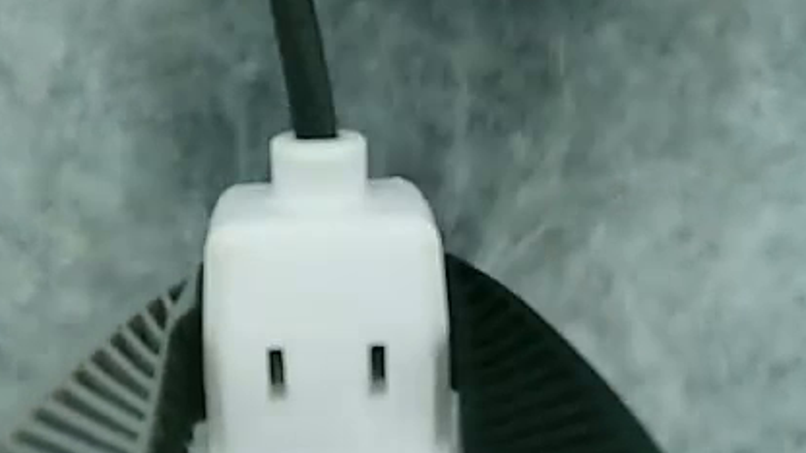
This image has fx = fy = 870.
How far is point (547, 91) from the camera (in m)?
0.131
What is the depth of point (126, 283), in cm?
12.9
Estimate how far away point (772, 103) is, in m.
0.137
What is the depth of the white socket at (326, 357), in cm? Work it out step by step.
Actual size ≈ 2.9 cm
Edge pixels: (204, 364), (447, 351)
Apparent size = √((447 − 204)² + (364 − 351)²) = 243 px
Distance from the camera = focal length × actual size / apparent size = 870 × 2.9 / 243 = 10.4 cm
